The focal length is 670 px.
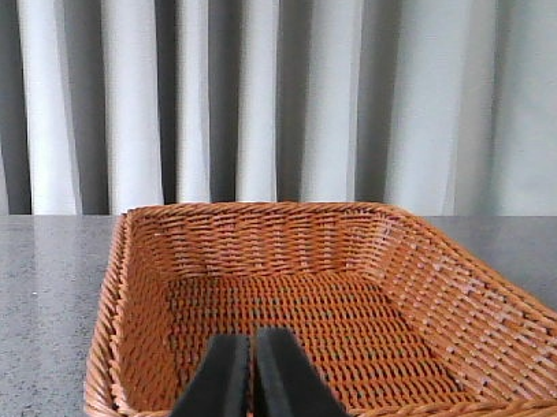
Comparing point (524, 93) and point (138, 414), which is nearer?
point (138, 414)

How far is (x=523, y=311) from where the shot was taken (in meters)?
0.38

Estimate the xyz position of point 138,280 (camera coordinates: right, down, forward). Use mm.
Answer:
(-93, 48, 443)

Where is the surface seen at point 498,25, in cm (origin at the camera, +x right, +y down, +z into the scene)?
(24.8, -20.7, 76.7)

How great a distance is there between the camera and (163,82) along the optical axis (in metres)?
0.76

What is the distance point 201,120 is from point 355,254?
0.28 m

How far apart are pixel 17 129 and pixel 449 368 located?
564 mm

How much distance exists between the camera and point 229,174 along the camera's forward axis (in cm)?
79.8

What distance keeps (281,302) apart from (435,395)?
0.500 ft

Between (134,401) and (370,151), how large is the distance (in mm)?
556

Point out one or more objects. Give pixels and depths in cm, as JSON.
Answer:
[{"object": "brown wicker basket", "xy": [507, 320], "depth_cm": 38.8}]

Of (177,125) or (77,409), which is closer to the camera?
(77,409)

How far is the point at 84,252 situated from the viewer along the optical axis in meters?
0.64

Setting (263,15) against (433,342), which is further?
(263,15)

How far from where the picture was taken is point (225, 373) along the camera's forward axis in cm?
9.8

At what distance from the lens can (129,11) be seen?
0.71 m

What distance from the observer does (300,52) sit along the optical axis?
0.76 meters

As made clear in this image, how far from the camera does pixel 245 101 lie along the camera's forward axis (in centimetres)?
75.7
